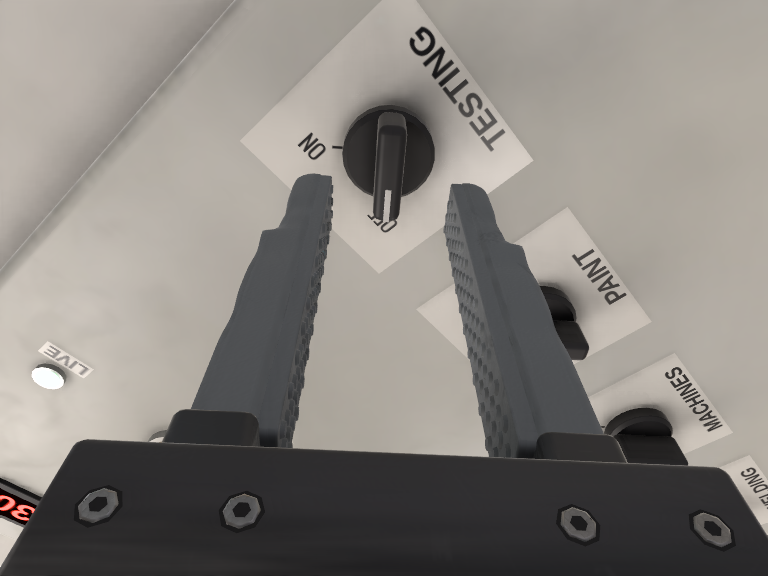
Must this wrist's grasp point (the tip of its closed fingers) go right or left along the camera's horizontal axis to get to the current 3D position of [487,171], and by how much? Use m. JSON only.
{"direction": "right", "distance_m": 0.040}

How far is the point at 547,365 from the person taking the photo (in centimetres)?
9.4

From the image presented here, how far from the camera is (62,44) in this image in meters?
0.304

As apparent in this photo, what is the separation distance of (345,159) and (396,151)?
0.029m

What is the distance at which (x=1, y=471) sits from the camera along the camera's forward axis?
12.72 inches

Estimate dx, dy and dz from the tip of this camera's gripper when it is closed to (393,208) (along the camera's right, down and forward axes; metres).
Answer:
(0.002, -0.002, 0.025)

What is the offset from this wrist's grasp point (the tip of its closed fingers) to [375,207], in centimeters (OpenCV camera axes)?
(-0.5, -0.3, 2.6)

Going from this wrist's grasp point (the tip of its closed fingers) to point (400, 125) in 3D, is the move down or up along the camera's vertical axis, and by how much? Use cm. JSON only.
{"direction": "up", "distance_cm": 2.8}

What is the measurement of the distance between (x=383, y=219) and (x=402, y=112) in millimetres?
40

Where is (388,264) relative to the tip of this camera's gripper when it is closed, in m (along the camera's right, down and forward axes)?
(0.000, 0.016, 0.071)

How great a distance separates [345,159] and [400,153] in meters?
0.030

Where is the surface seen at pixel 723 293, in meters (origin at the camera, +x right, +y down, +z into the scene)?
(0.162, 0.003, 0.248)

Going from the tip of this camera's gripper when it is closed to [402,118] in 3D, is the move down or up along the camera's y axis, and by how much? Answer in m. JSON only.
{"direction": "up", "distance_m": 0.033}

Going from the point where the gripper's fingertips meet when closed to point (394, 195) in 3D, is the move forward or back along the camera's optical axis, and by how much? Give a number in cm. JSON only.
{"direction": "forward", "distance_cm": 2.2}

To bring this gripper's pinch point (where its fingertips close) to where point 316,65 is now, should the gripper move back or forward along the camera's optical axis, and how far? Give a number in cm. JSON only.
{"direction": "forward", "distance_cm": 2.2}

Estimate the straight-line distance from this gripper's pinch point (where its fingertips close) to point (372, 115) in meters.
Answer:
0.045

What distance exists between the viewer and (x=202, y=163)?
21.0cm

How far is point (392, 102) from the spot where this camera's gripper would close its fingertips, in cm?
5.2

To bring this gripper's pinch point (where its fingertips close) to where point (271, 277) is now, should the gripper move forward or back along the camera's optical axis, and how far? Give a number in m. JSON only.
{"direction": "back", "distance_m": 0.056}

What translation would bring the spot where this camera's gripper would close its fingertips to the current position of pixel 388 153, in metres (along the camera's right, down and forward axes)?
(0.000, -0.019, 0.013)
